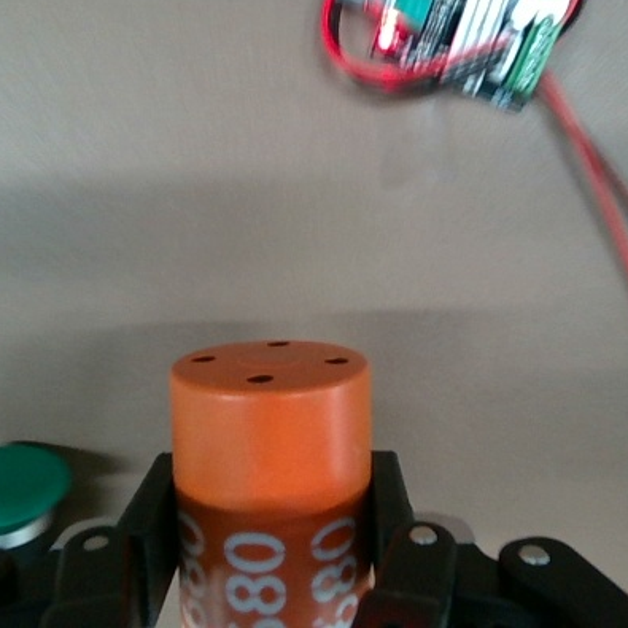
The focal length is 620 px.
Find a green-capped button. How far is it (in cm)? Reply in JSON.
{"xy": [5, 485], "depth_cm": 19.3}
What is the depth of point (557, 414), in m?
0.20
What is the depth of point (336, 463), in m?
0.13
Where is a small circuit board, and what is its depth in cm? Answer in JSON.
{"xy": [476, 15], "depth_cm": 17.4}
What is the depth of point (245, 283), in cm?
19.9
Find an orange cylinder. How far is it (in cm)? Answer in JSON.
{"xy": [271, 414], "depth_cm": 12.0}
